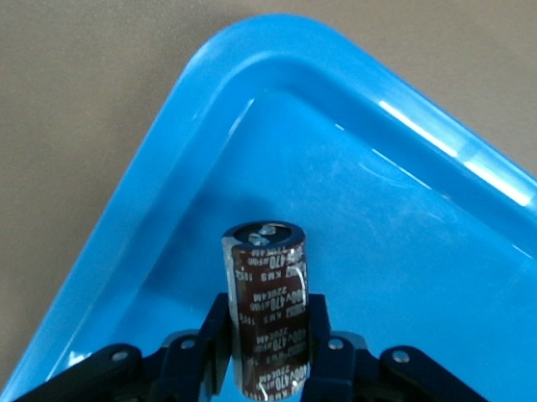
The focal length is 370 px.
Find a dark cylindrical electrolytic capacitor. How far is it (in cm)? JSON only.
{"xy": [265, 314], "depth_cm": 12.7}
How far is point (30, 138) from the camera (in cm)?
14.9
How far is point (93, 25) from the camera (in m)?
0.14
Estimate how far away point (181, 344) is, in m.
0.12
